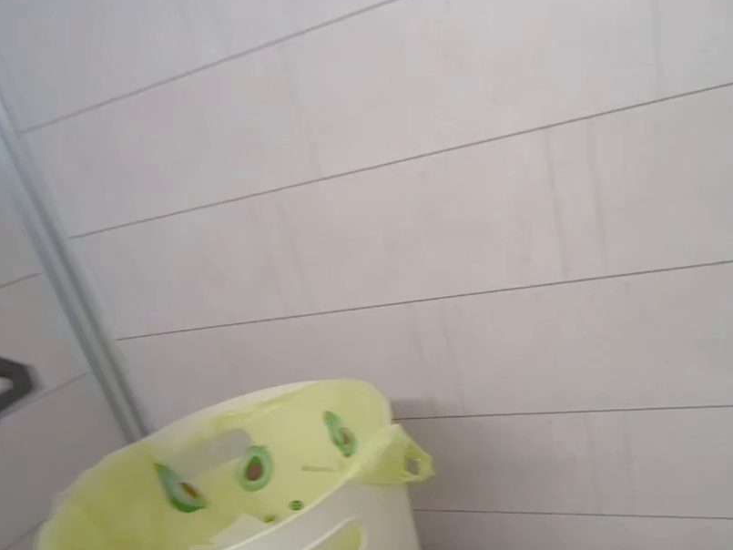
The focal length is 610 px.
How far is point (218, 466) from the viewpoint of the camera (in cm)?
60.3

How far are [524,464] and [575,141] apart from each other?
317 millimetres

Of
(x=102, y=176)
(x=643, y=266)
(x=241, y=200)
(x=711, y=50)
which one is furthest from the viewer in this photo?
(x=102, y=176)

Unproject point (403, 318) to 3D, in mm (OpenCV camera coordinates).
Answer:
(42, 46, 656)

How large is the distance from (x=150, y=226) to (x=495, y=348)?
42.9 cm

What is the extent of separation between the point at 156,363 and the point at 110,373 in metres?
0.075

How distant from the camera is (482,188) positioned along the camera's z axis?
579mm

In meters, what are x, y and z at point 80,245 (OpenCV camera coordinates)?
(-0.343, -0.024, 0.845)

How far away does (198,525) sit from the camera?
23.25 inches

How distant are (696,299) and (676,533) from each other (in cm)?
24.1

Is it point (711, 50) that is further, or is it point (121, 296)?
point (121, 296)

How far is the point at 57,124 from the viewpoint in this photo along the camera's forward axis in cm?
80.2

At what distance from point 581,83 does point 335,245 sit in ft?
0.938

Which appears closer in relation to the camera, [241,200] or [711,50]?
[711,50]

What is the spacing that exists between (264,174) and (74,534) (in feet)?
1.210

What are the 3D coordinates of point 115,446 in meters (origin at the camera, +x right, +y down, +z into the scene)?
(-0.339, 0.227, 0.888)

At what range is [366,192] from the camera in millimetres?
638

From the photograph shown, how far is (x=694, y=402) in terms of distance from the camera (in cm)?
53.3

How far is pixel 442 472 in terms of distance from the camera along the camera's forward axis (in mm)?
687

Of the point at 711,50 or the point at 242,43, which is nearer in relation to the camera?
the point at 711,50

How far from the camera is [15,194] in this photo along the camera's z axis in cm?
84.4

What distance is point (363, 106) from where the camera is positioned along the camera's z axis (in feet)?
2.018

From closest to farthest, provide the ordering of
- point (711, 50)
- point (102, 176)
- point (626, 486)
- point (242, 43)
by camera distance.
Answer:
point (711, 50) → point (626, 486) → point (242, 43) → point (102, 176)
